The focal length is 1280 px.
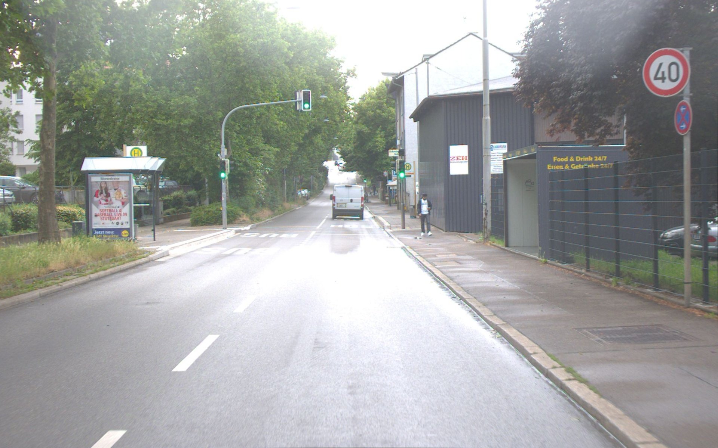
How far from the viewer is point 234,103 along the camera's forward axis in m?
66.4

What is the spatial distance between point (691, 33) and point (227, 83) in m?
49.5

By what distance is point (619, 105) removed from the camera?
18.9 metres

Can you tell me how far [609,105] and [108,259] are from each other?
41.7ft

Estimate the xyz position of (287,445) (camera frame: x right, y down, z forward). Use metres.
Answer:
(-0.43, 1.40, 8.01)

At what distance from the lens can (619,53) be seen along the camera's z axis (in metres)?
19.2

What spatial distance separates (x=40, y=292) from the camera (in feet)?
64.4

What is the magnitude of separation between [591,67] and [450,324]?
5.71 metres

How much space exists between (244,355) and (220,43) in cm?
5347

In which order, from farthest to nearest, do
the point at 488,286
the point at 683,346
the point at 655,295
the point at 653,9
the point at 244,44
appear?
the point at 244,44
the point at 488,286
the point at 655,295
the point at 653,9
the point at 683,346

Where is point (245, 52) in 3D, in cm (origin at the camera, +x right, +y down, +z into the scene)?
(-554, -831, 6415)

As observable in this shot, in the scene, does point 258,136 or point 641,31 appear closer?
point 641,31

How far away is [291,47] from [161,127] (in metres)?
7.80

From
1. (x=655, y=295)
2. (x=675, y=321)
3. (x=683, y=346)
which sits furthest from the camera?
(x=655, y=295)

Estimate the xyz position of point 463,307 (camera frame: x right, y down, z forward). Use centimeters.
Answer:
(152, 123, 1814)

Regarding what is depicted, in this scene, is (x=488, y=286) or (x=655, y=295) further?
(x=488, y=286)

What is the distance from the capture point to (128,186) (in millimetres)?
39219

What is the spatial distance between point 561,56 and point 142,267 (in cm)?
1128

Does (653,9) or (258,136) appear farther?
(258,136)

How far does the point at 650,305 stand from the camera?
16.4 meters

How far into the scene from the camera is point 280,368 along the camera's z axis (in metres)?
11.5

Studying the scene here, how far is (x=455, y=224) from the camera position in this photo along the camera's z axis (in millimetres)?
54703

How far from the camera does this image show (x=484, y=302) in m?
18.6
